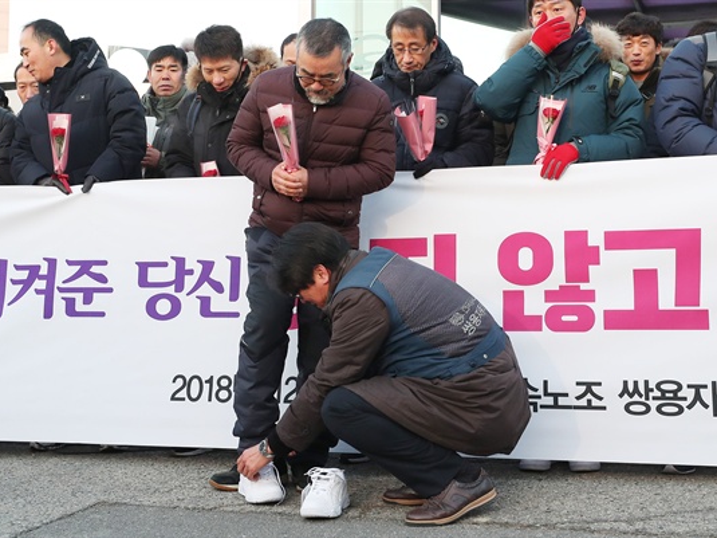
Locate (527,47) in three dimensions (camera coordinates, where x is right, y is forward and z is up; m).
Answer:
(0.74, 4.71, 0.96)

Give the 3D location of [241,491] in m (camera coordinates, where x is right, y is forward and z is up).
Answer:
(-0.47, 4.33, -0.89)

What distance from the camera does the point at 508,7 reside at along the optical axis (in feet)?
35.0

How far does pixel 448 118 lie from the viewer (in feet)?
16.5

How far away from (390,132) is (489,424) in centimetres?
130

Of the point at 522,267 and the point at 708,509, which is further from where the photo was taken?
the point at 522,267

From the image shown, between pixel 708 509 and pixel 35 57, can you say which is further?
pixel 35 57

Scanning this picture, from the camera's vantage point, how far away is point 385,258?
13.1 ft

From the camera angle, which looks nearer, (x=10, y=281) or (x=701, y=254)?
(x=701, y=254)

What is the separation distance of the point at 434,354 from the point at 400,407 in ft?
0.76

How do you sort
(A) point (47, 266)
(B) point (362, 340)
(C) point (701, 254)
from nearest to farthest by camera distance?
(B) point (362, 340), (C) point (701, 254), (A) point (47, 266)

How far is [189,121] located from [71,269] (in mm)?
956

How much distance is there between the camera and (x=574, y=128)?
4750mm

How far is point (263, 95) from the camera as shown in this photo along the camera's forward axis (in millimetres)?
4438

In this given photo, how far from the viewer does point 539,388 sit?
15.2 ft

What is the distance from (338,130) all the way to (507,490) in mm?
1602

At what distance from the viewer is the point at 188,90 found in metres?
6.64

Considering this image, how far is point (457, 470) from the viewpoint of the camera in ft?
13.1

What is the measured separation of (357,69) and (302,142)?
20.0ft

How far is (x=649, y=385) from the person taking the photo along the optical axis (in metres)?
4.49

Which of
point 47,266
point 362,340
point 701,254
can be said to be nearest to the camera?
point 362,340

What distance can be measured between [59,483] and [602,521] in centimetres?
230

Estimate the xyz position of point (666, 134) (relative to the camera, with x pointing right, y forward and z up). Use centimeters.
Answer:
(133, 466, 58)
